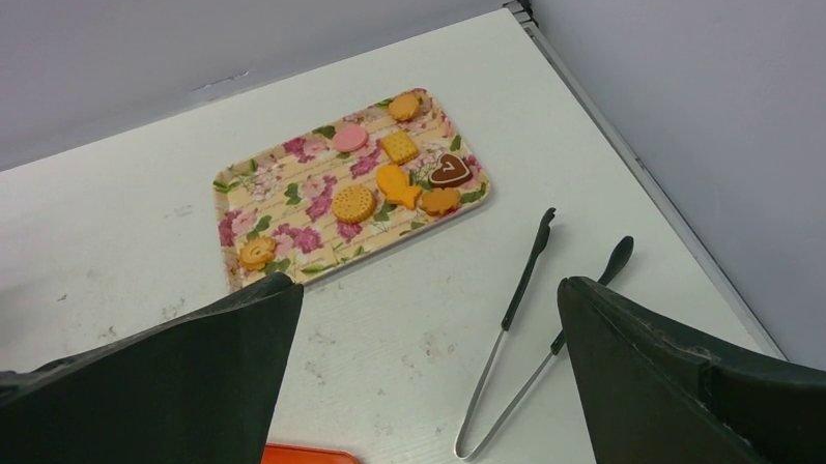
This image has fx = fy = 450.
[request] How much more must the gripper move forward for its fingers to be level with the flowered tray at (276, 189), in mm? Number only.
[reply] 305
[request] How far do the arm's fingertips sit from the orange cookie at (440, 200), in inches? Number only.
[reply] 13.1
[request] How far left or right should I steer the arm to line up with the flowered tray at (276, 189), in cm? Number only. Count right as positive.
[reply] -19.2
